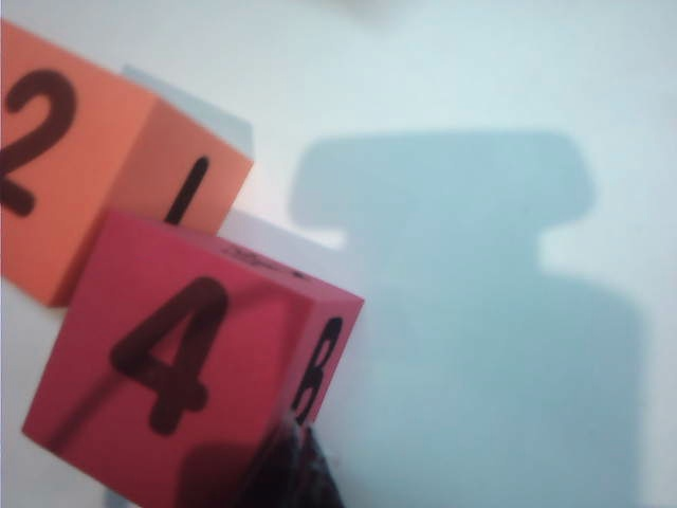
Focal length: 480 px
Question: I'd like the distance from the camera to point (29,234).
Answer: Approximately 10.3 cm

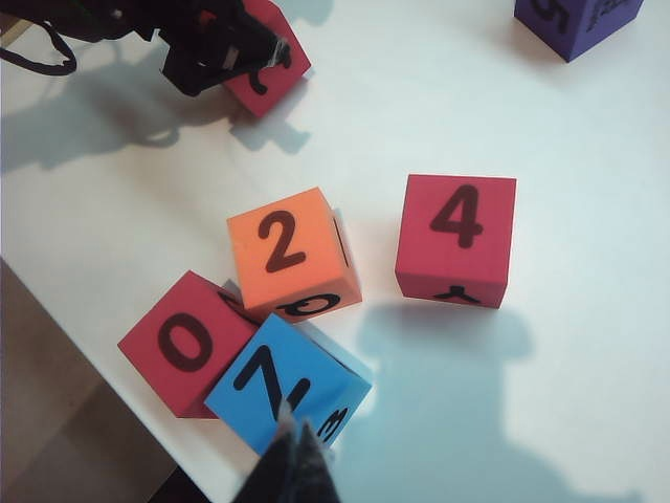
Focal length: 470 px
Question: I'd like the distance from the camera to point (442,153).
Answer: Approximately 28.6 cm

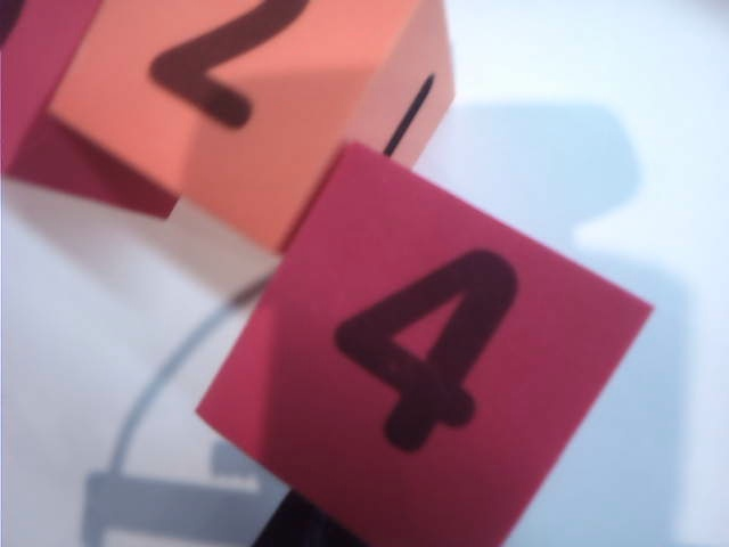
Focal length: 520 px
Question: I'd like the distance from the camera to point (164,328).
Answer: Approximately 14.0 cm

